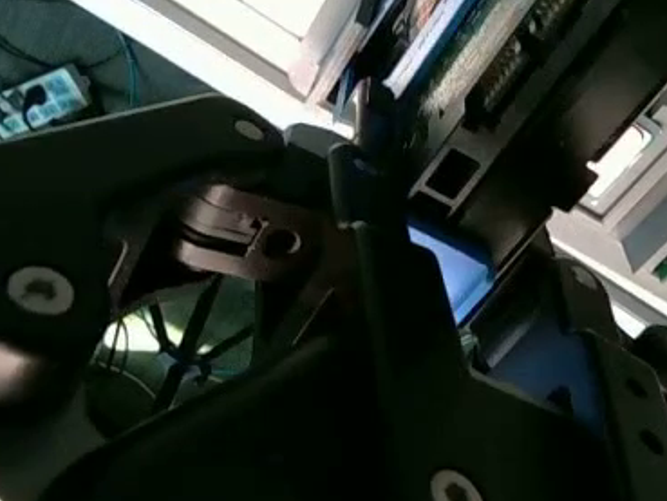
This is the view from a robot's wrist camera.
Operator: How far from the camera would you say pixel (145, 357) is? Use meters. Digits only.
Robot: 1.572
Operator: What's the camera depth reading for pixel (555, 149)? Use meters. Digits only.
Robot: 0.115
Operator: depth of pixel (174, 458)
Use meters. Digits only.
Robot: 0.066
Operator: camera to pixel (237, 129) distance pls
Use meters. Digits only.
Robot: 0.111
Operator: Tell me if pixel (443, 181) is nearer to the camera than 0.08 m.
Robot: no
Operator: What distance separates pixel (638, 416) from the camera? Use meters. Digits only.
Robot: 0.092
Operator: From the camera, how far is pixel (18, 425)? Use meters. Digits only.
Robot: 0.071
